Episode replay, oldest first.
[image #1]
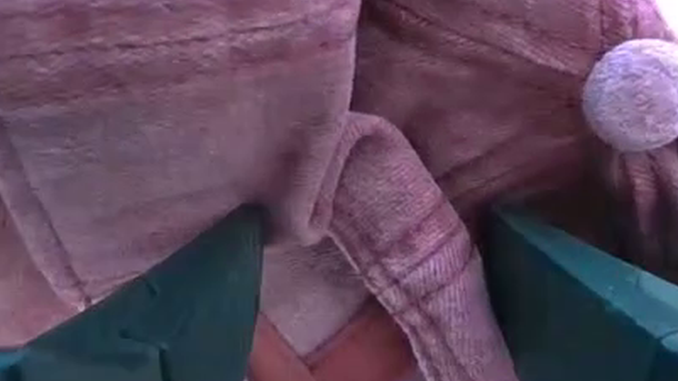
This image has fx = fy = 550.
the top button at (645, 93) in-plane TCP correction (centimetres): right 3.5, then up 3.4
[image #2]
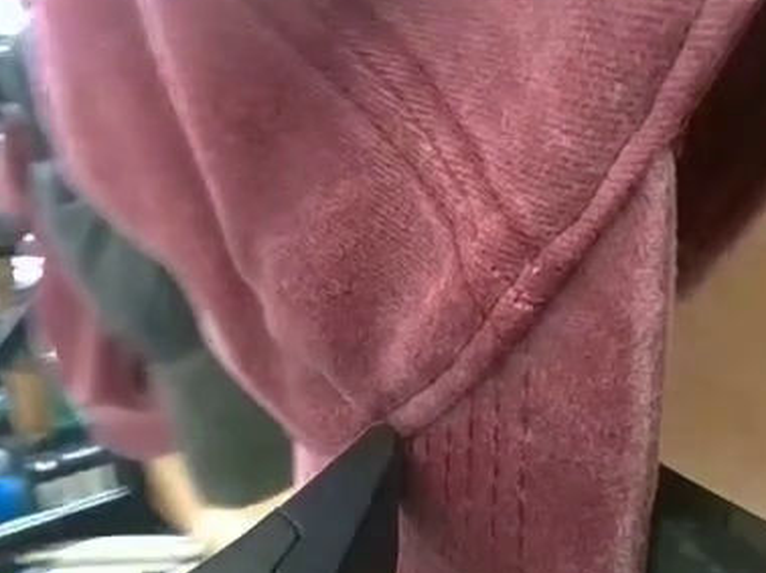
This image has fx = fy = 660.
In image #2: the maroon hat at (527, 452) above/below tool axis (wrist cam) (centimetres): up 1.3
